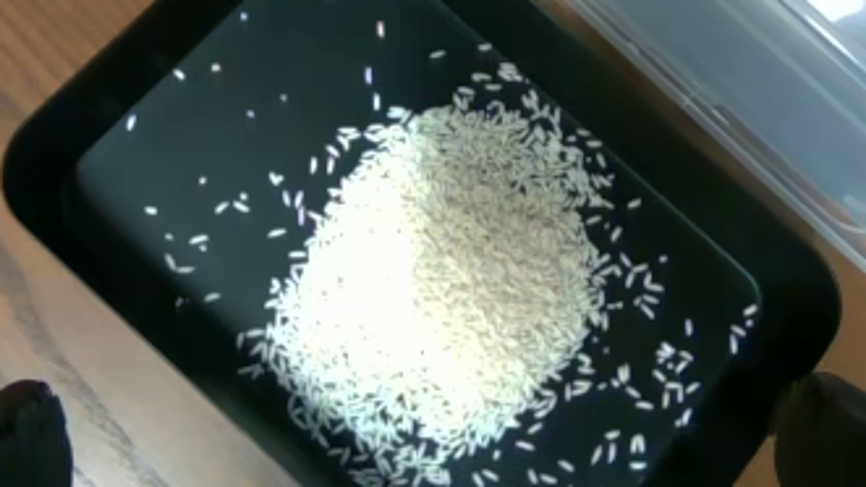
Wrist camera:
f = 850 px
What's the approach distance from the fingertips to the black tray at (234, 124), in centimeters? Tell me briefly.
Roughly 24 centimeters ahead of the tips.
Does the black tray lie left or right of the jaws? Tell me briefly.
Left, judging by the image.
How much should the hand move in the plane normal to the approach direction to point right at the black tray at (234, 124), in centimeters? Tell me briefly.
Move 7 centimeters to the left and 8 centimeters down.
